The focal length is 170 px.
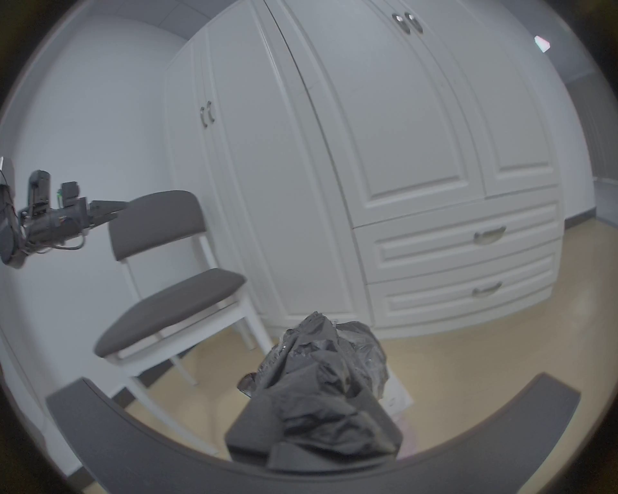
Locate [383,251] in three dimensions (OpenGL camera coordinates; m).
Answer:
(0.214, -0.013, -0.455)

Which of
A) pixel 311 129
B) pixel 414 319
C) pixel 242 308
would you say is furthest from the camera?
pixel 414 319

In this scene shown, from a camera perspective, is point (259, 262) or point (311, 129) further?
point (259, 262)

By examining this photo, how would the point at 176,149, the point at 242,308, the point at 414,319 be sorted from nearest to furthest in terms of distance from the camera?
the point at 242,308
the point at 414,319
the point at 176,149

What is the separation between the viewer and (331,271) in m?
0.53

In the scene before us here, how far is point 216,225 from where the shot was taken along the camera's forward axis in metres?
0.66

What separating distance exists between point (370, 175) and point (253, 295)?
0.65 metres

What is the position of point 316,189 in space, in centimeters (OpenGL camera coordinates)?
(2.4, 16.8, -46.8)

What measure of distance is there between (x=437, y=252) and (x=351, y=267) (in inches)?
10.04

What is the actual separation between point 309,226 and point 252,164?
0.29 meters

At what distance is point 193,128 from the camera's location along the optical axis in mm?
555

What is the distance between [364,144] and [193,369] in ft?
3.87

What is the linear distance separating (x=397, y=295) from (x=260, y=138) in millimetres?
668

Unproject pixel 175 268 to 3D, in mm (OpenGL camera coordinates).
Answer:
(-781, -125, -819)

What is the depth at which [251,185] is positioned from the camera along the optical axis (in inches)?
21.21

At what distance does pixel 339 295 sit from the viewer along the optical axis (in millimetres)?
549

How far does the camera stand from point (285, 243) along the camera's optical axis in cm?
55.9

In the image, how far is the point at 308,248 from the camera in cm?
53.6

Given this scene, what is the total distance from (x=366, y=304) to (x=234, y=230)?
0.56 m

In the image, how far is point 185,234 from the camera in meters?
0.56

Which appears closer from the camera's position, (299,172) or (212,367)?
(299,172)

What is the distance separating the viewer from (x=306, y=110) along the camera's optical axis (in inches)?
15.88
